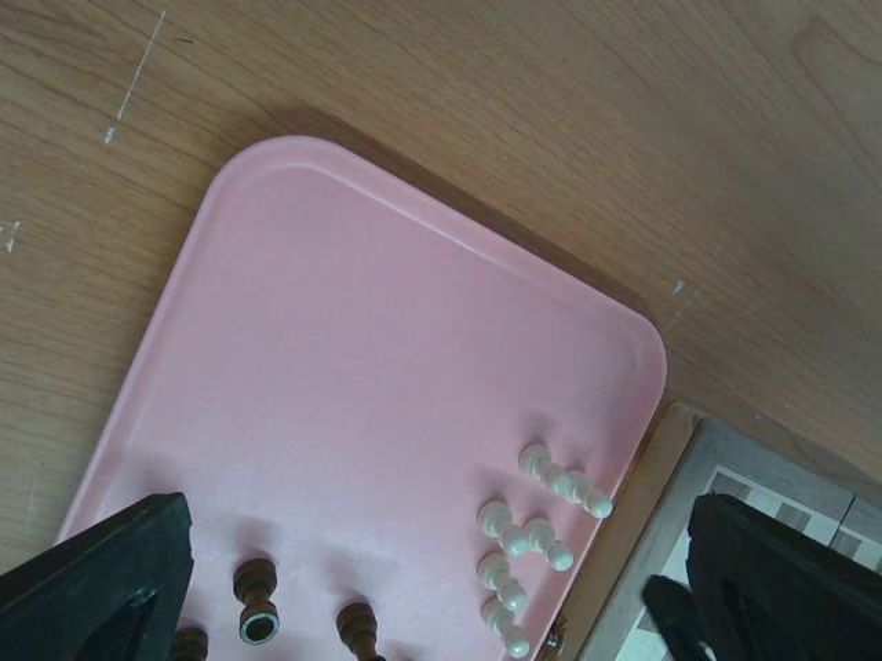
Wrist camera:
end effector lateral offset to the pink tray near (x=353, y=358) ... Left 3.4 cm.
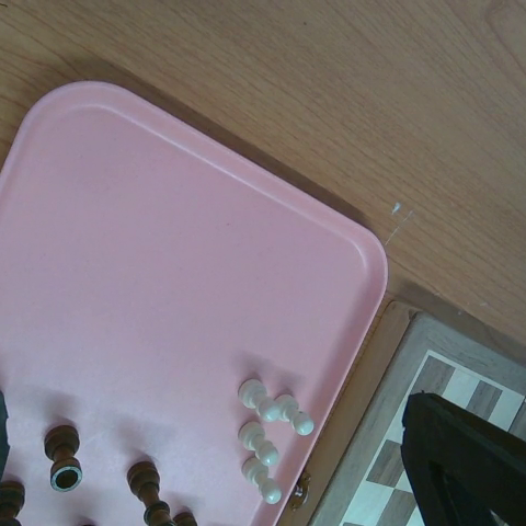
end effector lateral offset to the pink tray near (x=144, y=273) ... Left 3.1 cm.
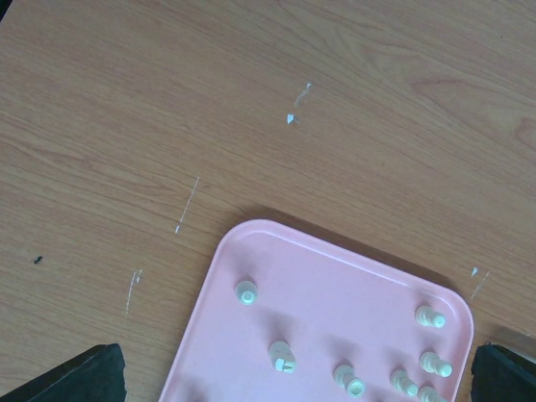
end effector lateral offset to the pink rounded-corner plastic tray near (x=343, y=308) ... Right 3.6 cm.
